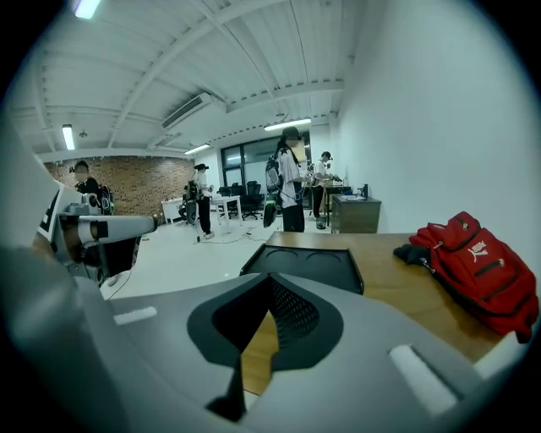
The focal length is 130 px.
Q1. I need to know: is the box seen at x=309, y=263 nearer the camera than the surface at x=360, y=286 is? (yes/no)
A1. no

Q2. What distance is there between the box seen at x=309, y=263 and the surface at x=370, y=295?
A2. ~0.17 m

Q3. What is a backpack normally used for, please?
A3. It is normally used for carrying personal belongings on one's back.

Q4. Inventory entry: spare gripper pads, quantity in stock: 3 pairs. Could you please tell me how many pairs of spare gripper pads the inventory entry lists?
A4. The entry lists 3 pairs of spare gripper pads.

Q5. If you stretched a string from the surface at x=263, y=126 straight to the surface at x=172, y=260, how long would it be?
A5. They're about 4.14 m apart.

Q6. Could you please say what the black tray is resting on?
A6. The black tray is on a brown wooden tabletop.

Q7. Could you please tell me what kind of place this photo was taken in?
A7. It appears to be an indoor office or workshop space with white walls and a brick wall at the back.

